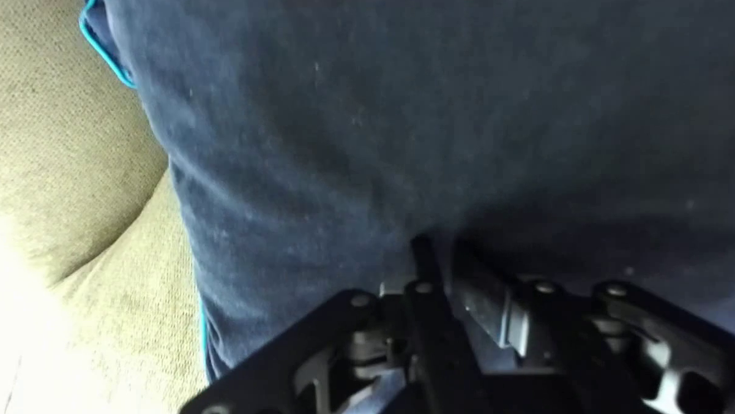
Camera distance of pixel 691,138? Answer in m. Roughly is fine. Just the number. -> 0.13
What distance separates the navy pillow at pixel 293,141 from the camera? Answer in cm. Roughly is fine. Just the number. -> 15
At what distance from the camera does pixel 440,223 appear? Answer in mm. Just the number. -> 158
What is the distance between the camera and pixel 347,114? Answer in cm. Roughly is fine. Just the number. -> 15
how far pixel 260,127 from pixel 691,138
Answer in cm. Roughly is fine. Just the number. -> 13
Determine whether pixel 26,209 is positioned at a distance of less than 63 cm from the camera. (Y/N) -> Y
